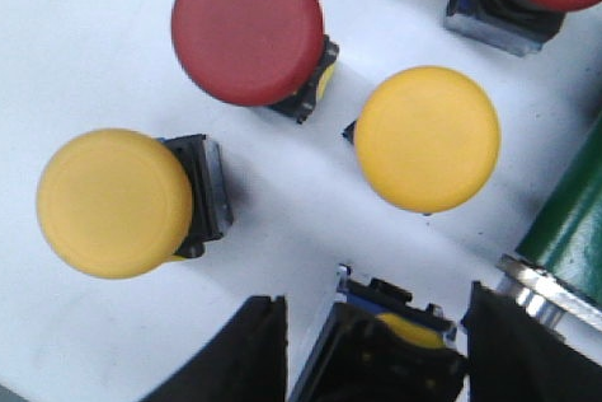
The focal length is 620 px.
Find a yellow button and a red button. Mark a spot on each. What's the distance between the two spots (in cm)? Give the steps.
Yellow button: pixel (113, 202), depth: about 15.8 cm
Red button: pixel (245, 15), depth: about 15.7 cm
Difference in the image plane: about 5.8 cm
Depth difference = 15.8 - 15.7 = 0.1 cm
Distance = sqrt(difference in the image plane^2 + depth difference^2) = sqrt(5.8^2 + 0.1^2) = 5.8 cm
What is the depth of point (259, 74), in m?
0.158
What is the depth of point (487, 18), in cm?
20.5
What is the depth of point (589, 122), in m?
0.239
